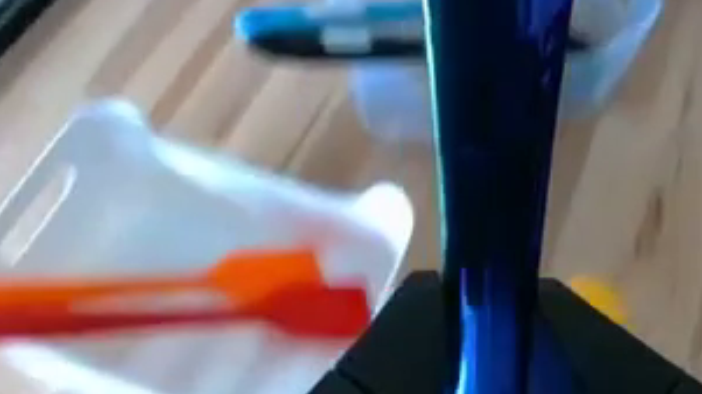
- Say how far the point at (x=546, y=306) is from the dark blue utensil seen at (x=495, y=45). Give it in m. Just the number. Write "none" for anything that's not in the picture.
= 0.035
